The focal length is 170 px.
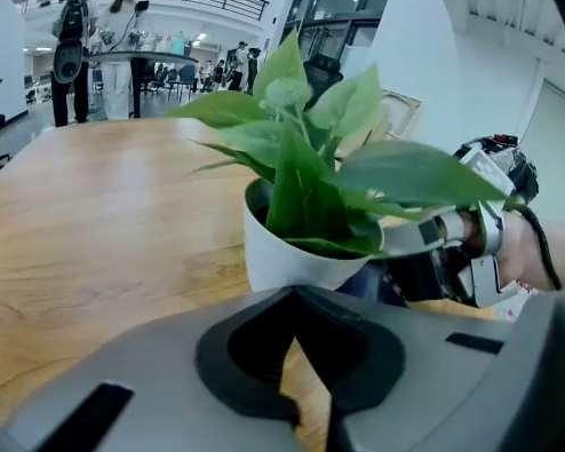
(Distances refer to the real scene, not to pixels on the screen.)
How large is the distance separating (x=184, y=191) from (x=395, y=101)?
2791 mm

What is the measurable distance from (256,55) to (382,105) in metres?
2.043

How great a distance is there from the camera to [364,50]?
79.32 inches

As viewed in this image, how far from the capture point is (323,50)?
262.7cm

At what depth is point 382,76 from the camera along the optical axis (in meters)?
1.762

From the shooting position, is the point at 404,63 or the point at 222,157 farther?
the point at 404,63

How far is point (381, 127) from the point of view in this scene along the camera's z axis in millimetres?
1915

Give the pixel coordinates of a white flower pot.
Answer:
(288, 262)

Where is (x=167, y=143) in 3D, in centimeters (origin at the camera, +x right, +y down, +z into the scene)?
(-29.1, -19.7, 36.1)

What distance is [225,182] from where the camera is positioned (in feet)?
0.994

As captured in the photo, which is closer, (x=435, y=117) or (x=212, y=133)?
(x=212, y=133)

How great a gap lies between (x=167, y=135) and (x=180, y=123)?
0.489 feet

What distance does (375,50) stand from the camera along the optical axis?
1.657 meters

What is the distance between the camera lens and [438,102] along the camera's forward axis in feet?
4.422

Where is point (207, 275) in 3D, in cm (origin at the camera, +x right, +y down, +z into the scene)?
(-7.7, 5.2, 17.2)

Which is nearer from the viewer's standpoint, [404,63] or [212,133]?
[212,133]

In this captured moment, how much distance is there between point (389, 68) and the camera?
1635 millimetres

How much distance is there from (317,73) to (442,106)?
5.393ft
